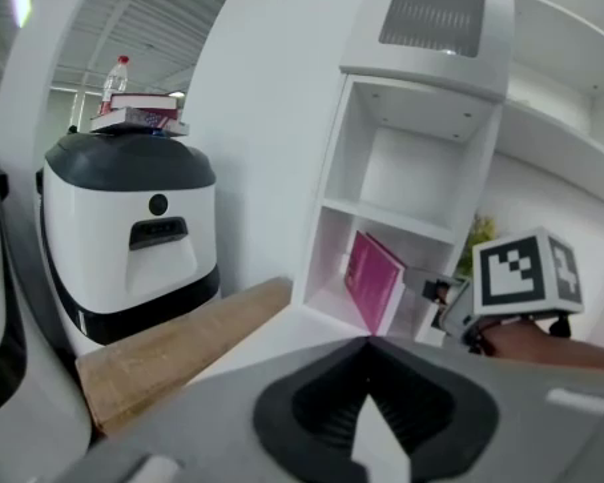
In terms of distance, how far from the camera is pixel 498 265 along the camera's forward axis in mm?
111

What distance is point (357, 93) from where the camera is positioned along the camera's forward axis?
34.1 cm

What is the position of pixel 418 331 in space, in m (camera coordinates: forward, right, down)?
(0.353, 0.236, 0.196)

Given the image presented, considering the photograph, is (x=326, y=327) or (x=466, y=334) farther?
(x=326, y=327)

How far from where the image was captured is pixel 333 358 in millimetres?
83

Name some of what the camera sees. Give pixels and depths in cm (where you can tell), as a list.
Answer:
- wooden board (178, 345)
- pink book (374, 278): 41.4 cm
- white shelf (419, 99): 28.5 cm

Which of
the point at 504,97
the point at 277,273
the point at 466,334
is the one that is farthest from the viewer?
the point at 277,273

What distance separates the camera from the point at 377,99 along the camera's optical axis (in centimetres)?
34.8

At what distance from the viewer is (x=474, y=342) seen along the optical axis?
0.416 feet

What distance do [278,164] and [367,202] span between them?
358 mm

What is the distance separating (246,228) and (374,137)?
597 millimetres

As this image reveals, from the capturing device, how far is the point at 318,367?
75 mm

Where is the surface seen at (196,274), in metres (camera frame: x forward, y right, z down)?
(0.645, -0.344, 0.105)

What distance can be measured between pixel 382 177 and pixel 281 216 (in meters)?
0.38

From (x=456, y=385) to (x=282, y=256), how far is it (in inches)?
29.24

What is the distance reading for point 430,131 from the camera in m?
0.41

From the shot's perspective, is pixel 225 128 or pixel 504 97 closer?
pixel 504 97

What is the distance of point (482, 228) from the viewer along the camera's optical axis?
37.9cm
